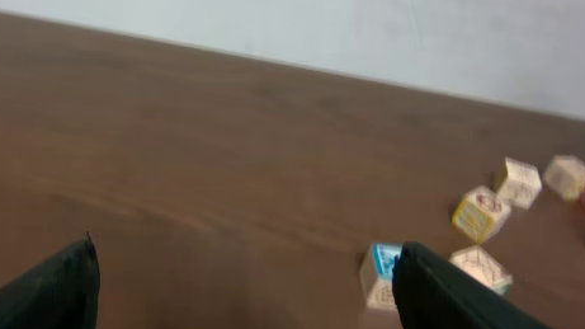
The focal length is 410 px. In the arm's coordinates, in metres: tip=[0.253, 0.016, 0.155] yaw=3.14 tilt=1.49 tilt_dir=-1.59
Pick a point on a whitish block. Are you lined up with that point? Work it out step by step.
Whitish block: at (471, 259)
Where the gripper would land, going straight down: below the picture
Gap right in the picture ≈ 0.185 m
Gap up in the picture ≈ 0.134 m
Picture right, in the arm's axes = (cos(yaw), sin(yaw)) = (cos(3.14), sin(3.14)) = (-1.000, 0.002)
Picture up, in the arm's axes = (-sin(yaw), cos(yaw)) = (-0.002, -1.000)
Move = gap right × picture right + gap up × picture up = 0.185 × (-1.000, 0.002) + 0.134 × (-0.002, -1.000) = (-0.185, -0.134) m
Goal = tip + move = (0.253, 0.016) + (-0.185, -0.134) = (0.068, -0.118) m
Distance to move = √((-0.185)² + (-0.134)²) = 0.228 m
Lined up (within 0.02 m)? 0.228 ≥ 0.02, so no
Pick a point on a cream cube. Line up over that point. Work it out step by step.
Cream cube: at (519, 179)
Where the gripper would land, going straight down: below the picture
Gap right in the picture ≈ 0.285 m
Gap up in the picture ≈ 0.239 m
Picture right, in the arm's axes = (cos(yaw), sin(yaw)) = (cos(3.14), sin(3.14)) = (-1.000, 0.002)
Picture up, in the arm's axes = (-sin(yaw), cos(yaw)) = (-0.002, -1.000)
Move = gap right × picture right + gap up × picture up = 0.285 × (-1.000, 0.002) + 0.239 × (-0.002, -1.000) = (-0.285, -0.238) m
Goal = tip + move = (0.253, 0.016) + (-0.285, -0.238) = (-0.032, -0.222) m
Distance to move = √((-0.285)² + (-0.238)²) = 0.371 m
Lined up before moving (within 0.02 m)? 0.371 ≥ 0.02, so no
